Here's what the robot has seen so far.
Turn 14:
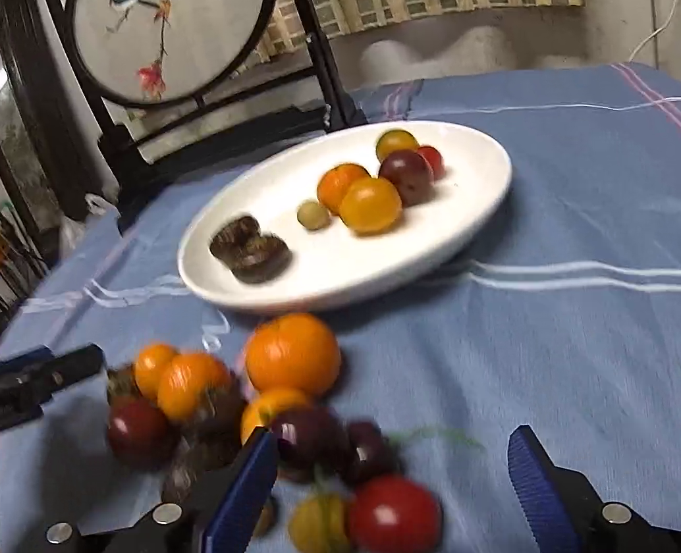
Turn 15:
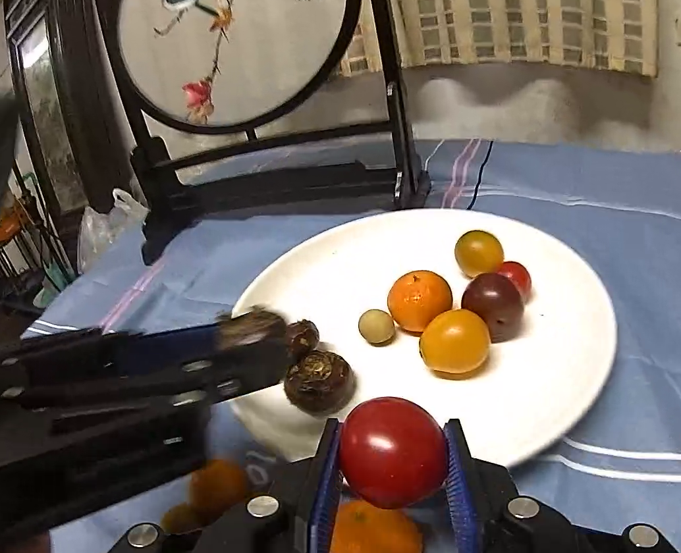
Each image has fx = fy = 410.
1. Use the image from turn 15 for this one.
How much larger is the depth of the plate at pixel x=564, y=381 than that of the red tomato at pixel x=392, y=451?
0.10 m.
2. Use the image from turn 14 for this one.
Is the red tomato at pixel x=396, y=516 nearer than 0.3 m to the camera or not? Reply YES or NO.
YES.
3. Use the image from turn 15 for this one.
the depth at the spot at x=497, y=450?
0.17 m.
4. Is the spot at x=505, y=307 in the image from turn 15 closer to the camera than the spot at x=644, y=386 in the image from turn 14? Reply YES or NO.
NO.
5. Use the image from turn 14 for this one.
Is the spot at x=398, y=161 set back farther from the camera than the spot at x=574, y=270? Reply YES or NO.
YES.
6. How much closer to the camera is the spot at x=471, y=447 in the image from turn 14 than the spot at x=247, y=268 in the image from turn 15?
0.27 m.
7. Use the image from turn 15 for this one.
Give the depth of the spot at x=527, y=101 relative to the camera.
0.88 m.
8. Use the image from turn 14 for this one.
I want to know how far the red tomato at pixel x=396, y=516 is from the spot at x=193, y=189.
0.51 m.
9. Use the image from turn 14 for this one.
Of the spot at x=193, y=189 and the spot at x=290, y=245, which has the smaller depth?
The spot at x=290, y=245.
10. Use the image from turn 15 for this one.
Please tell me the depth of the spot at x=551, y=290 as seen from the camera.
0.26 m.
